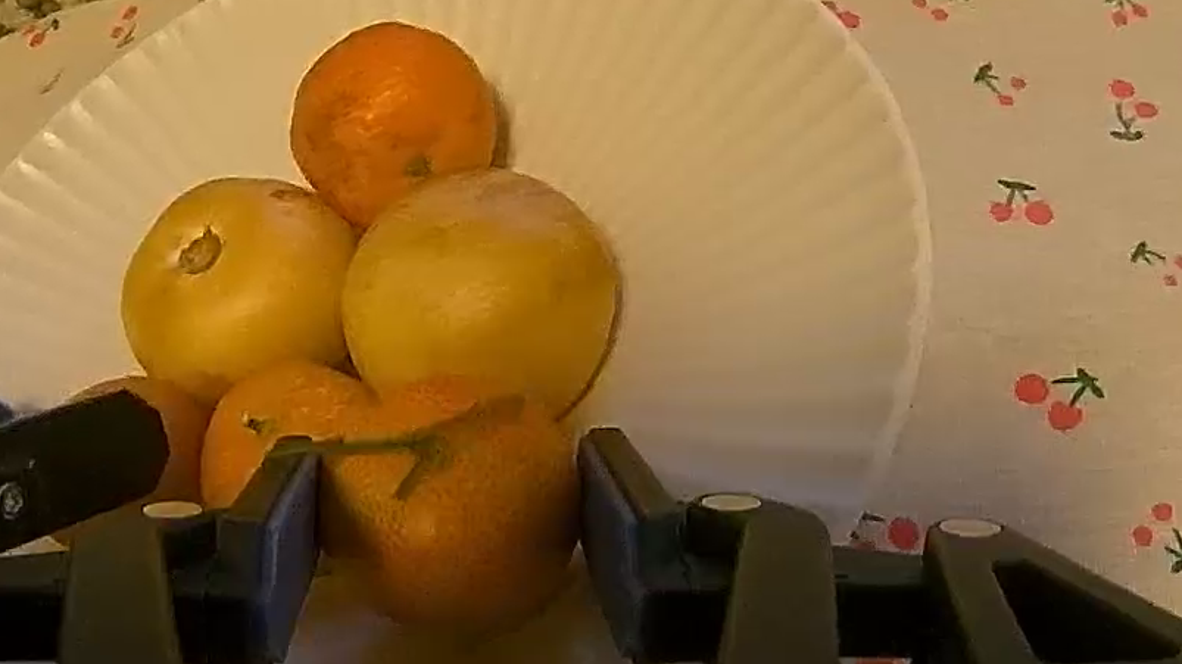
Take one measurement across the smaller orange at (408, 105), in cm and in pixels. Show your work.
True size ≈ 4.1 cm
Edges: (296, 163), (481, 69)
Size in pixels = √((481 - 296)² + (163 - 69)²) = 208 px
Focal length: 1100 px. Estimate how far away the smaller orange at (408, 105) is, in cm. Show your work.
Depth = focal length × true size / size in pixels = 1100 × 4.1 / 208 = 21.7 cm
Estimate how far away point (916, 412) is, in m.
0.186
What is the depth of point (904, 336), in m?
0.148
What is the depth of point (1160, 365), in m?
0.174
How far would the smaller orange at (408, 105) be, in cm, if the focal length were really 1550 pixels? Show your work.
Depth = focal length × true size / size in pixels = 1550 × 4.1 / 208 = 30.6 cm
